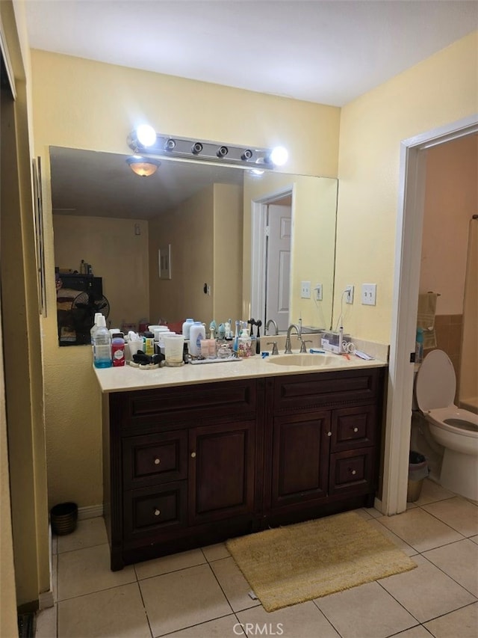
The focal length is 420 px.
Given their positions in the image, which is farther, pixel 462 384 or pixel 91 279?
pixel 462 384

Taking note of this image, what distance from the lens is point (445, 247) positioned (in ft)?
9.51

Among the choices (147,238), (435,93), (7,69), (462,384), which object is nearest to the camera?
(7,69)

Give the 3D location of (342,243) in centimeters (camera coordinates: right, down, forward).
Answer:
(65, -47, 261)

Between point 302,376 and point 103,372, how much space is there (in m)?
0.96

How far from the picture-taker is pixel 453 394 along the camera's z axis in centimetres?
284

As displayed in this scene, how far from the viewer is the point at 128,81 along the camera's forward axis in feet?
6.83

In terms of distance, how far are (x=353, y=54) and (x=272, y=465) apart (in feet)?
6.54

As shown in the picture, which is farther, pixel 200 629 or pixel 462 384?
pixel 462 384

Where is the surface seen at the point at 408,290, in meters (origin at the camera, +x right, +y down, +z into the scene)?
(0.88, -0.15, 2.17)

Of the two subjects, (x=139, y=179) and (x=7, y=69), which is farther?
(x=139, y=179)

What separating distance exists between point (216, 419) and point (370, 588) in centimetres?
95

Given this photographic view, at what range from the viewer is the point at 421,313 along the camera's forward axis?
2771 millimetres

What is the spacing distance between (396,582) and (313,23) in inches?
92.9

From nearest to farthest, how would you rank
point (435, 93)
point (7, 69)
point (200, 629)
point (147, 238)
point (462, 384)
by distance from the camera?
point (7, 69) → point (200, 629) → point (435, 93) → point (147, 238) → point (462, 384)

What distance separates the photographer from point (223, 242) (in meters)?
2.46

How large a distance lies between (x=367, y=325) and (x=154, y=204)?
1.38 metres

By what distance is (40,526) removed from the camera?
5.29 ft

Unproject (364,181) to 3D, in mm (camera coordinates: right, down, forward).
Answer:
(722, -793, 2408)

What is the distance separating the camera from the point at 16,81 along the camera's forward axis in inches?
55.0

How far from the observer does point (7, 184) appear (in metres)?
1.40

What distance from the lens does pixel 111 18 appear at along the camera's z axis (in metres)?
1.67

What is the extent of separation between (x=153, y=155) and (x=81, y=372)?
46.7 inches
